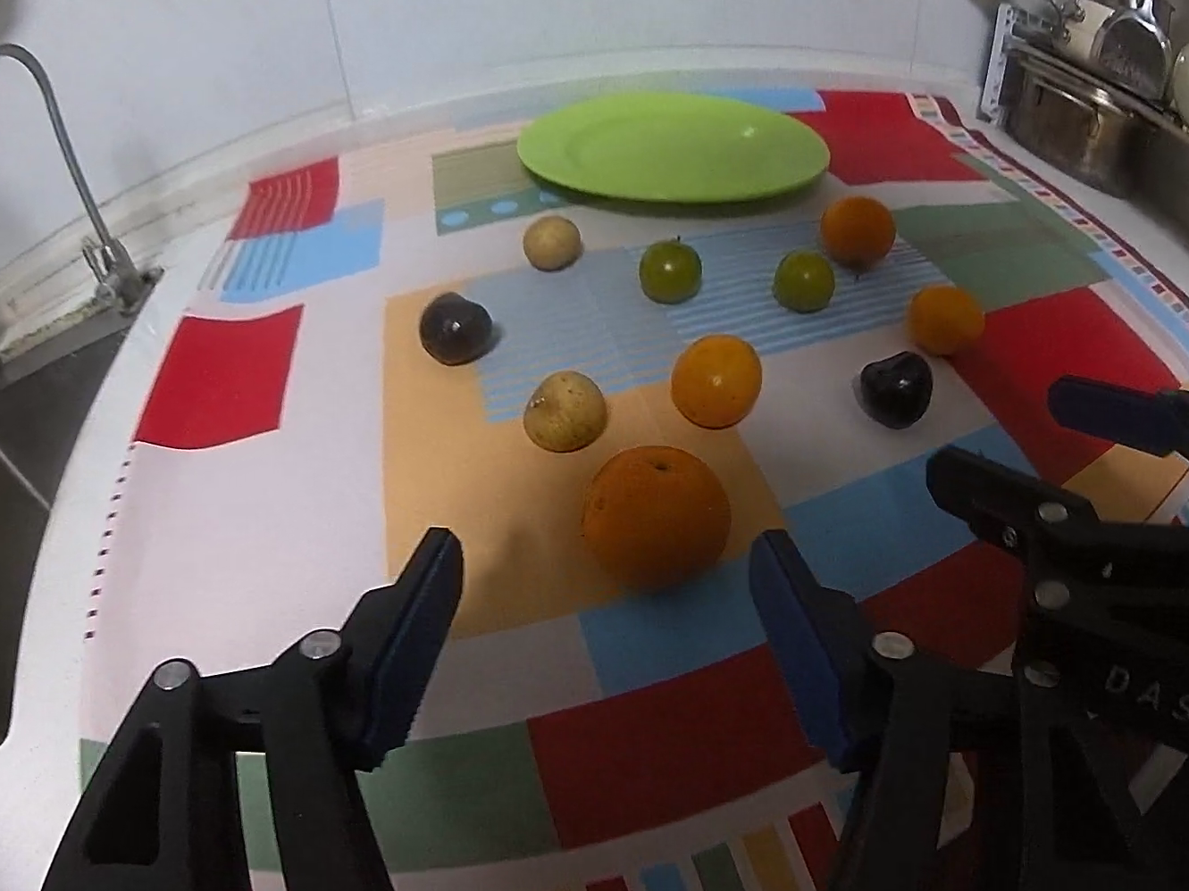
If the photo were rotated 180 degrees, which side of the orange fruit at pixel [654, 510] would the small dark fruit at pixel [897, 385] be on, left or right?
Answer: left
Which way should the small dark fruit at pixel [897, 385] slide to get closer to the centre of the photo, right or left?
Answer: left
